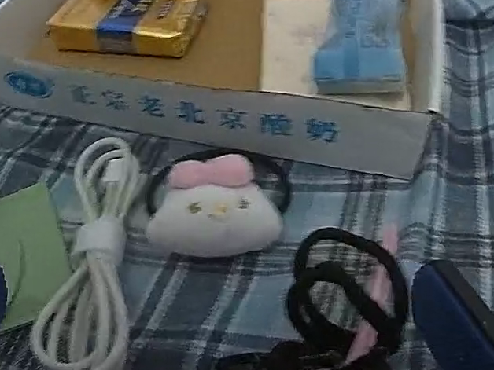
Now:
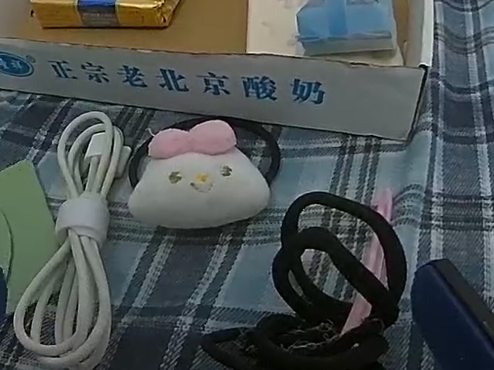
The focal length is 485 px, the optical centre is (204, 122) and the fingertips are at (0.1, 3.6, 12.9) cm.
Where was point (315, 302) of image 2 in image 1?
[322, 330]
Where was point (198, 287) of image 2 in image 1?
[211, 313]
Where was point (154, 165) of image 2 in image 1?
[174, 194]
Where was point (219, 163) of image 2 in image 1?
[237, 196]
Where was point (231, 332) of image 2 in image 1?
[245, 356]
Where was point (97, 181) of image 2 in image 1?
[115, 206]
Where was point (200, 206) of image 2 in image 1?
[217, 236]
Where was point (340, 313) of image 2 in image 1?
[345, 341]
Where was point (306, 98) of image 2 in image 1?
[319, 136]
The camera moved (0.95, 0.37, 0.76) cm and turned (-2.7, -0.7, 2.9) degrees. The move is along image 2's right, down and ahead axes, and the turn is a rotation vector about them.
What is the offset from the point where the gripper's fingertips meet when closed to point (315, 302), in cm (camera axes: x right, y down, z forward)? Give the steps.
Match in image 1: (322, 330)
Lens distortion: too large to triangulate
Depth: about 13.6 cm
Right of the camera: about 3.3 cm
Down from the camera: about 5.4 cm
From the fingertips = (right, down, depth) - fingertips = (3.3, 5.4, 13.6) - (0.1, 3.6, 12.9) = (3.2, 1.8, 0.7) cm
Is that point where the fingertips would close? no
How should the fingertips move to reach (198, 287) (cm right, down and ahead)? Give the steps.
Match in image 1: (211, 313)
Lens distortion: noticeable, but triangulation still works here
Without the rotation = (211, 313) rotated by (2.7, 0.7, -2.9) degrees = (226, 286)
Parallax in x = 226 - 198 = 28 px
Pixels from centre = 226 - 204 = 22 px
Depth = (focal length * move right - pixels from centre * move ahead) / parallax = (485 * 0.95 - 22 * 0.76) / 28 = (460.75 - 16.72) / 28 = 444.03 / 28 = 15.9 cm
Right of the camera: about -0.2 cm
Down from the camera: about 5.6 cm
From the fingertips = (right, down, depth) - fingertips = (-0.2, 5.6, 15.9) - (0.1, 3.6, 12.9) = (-0.3, 2.0, 3.0) cm
Is that point where the fingertips would close? no
